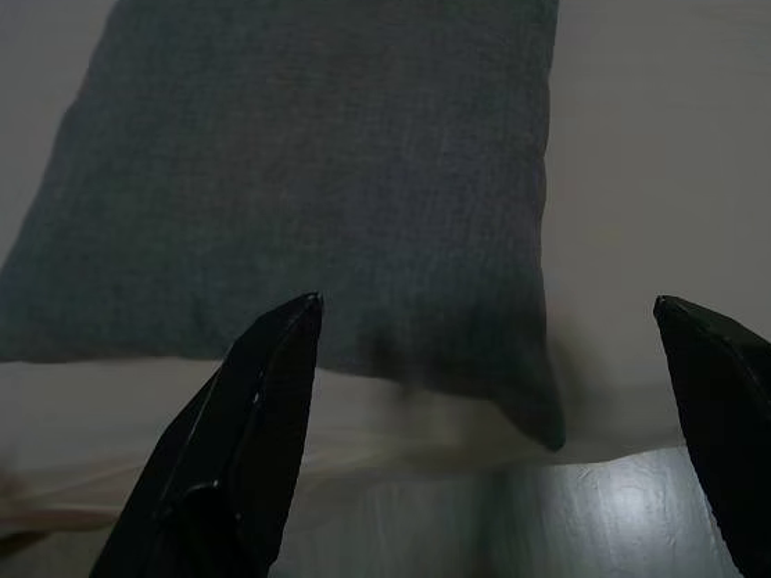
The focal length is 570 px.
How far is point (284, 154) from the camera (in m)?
0.220
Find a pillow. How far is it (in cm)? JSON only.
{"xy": [309, 110], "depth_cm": 22.4}
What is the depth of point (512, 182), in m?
0.227
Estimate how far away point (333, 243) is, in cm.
20.9
